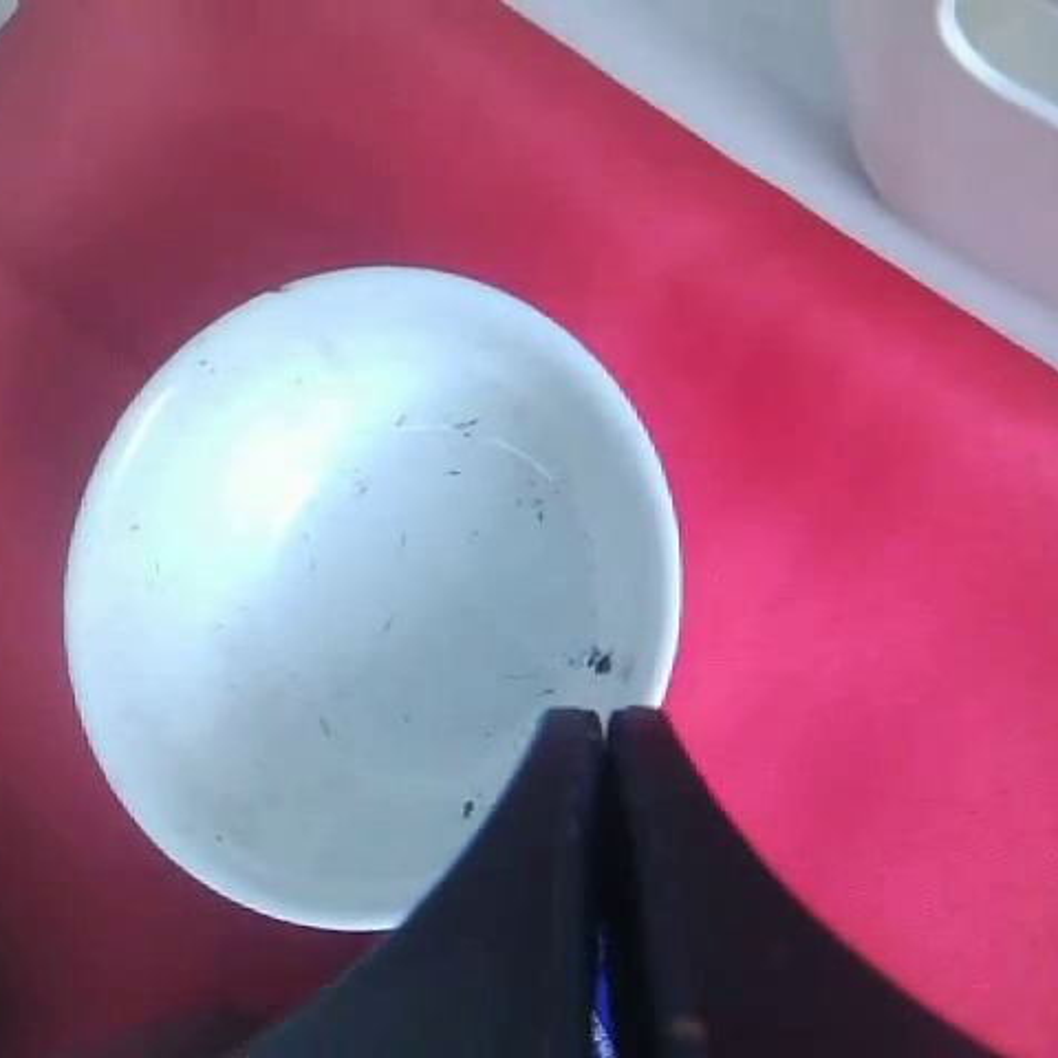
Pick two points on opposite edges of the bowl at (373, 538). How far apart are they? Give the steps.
Actual span: about 12.7 cm
Edge pixels: (112, 786), (603, 370)
Span in pixels = sqrt((603 - 112)^2 + (786 - 370)^2) = 644 px
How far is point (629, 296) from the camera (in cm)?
25.7
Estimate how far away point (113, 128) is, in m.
0.291
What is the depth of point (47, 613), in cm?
28.0
